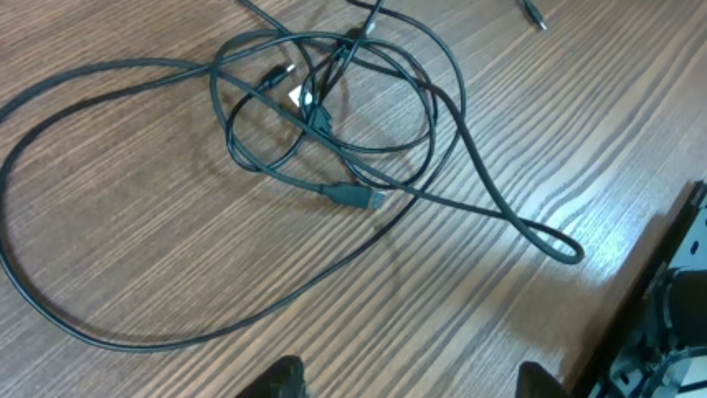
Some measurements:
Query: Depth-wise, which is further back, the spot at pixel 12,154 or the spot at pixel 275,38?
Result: The spot at pixel 275,38
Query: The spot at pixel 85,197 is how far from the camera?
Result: 30.5cm
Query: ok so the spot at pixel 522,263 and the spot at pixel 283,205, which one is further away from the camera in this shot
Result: The spot at pixel 522,263
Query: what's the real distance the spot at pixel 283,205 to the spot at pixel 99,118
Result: 11.2cm
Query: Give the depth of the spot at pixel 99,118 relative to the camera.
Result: 31.5cm
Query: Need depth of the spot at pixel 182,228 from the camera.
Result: 31.9cm
